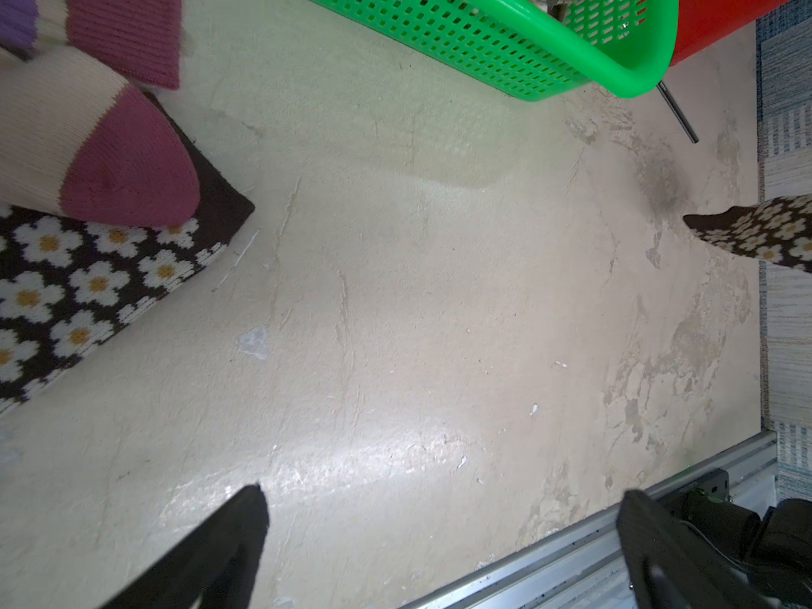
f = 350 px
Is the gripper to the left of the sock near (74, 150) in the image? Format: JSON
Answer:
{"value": false}
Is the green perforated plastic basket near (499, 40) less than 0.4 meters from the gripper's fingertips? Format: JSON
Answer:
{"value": true}
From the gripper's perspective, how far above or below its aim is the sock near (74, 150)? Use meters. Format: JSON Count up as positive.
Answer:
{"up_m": 0.077}
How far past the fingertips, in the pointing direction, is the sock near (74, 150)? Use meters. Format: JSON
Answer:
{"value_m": 0.092}
